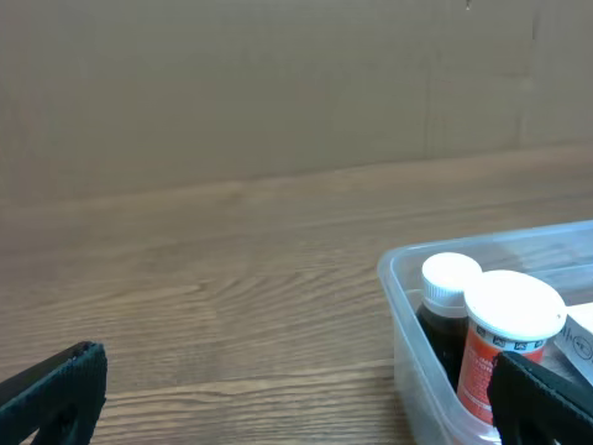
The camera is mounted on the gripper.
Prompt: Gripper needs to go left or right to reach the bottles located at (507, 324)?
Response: For alignment with the bottles located at (507, 324), the direction of travel is right.

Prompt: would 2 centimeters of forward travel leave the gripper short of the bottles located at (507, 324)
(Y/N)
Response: Y.

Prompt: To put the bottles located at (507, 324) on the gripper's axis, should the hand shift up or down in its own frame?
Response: In the gripper's own frame, the vertical direction toward the bottles located at (507, 324) is down.

